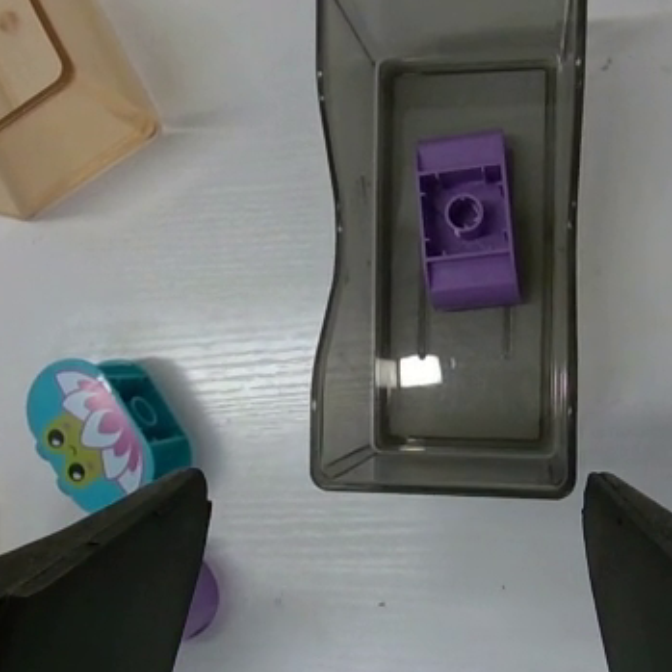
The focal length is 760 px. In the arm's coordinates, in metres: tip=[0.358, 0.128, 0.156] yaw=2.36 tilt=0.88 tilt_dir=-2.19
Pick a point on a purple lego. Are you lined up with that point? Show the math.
Purple lego: pixel (463, 170)
Going straight down, the gripper lands at: (479, 439)
Error right in the image ≈ -0.002 m
Error up in the image ≈ 0.095 m
Image right, in the arm's axes = (cos(yaw), sin(yaw)) = (cos(2.36), sin(2.36)) = (-0.710, 0.704)
Image up, in the arm's axes = (-sin(yaw), cos(yaw)) = (-0.704, -0.710)
Move = error right × image right + error up × image up = -0.002 × (-0.710, 0.704) + 0.095 × (-0.704, -0.710) = (-0.065, -0.069) m
Goal = tip + move = (0.358, 0.128) + (-0.065, -0.069) = (0.293, 0.059) m
Distance to move = √((-0.065)² + (-0.069)²) = 0.095 m
Lined up (within 0.02 m)? 0.095 ≥ 0.02, so no
